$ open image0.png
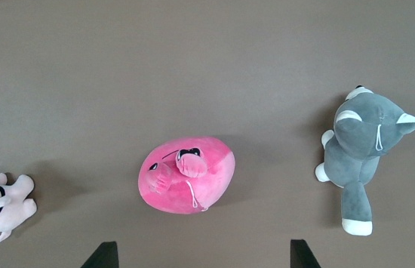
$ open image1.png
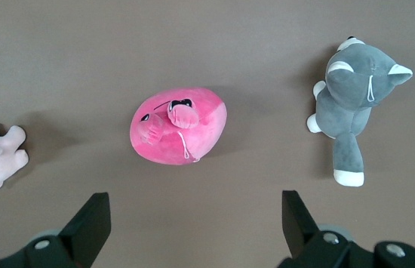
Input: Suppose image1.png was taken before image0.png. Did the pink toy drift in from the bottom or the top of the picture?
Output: the top
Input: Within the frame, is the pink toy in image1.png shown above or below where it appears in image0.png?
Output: above
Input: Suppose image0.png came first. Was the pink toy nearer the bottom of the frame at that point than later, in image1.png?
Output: yes
